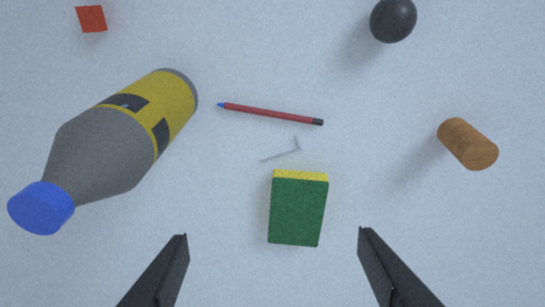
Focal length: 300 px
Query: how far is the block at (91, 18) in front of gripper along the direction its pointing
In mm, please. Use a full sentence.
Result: The block at (91, 18) lies ahead of the gripper tips, along the gripper axis, by 238 millimetres.
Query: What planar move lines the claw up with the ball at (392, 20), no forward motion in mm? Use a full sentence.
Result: Lining up the fingers on the ball at (392, 20) means moving them 111 millimetres right and 95 millimetres up.
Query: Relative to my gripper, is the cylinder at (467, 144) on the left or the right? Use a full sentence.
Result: To reach the cylinder at (467, 144), the hand has to go right.
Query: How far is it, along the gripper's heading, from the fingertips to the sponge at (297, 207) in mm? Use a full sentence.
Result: Only counting the approach direction, the sponge at (297, 207) is forward of the fingertip plane by 247 millimetres.
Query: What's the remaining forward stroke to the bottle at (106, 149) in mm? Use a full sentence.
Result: The approach-axis offset between the TCP and the bottle at (106, 149) is 96 millimetres.
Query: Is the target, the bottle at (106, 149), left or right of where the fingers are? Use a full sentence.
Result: The side of the gripper that the bottle at (106, 149) is on is the left.
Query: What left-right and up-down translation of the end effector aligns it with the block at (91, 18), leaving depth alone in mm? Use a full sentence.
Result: For the TCP to aim directly at the block at (91, 18), the required in-plane correction is 180 millimetres left and 101 millimetres up.
